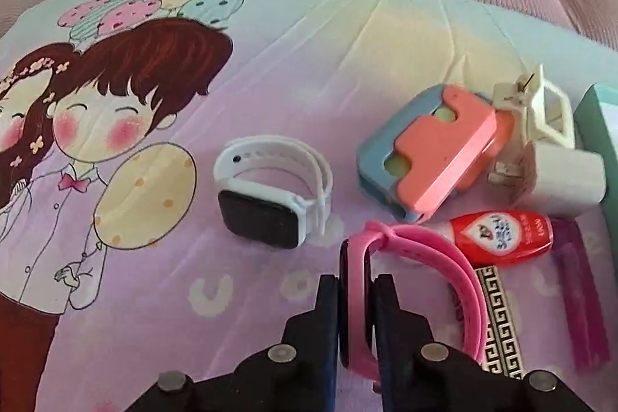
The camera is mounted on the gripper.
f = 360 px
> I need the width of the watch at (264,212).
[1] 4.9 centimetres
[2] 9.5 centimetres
1
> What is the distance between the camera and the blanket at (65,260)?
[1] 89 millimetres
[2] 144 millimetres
2
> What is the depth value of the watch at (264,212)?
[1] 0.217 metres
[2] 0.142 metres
2
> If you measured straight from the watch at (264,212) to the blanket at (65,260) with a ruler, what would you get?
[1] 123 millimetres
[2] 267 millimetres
1
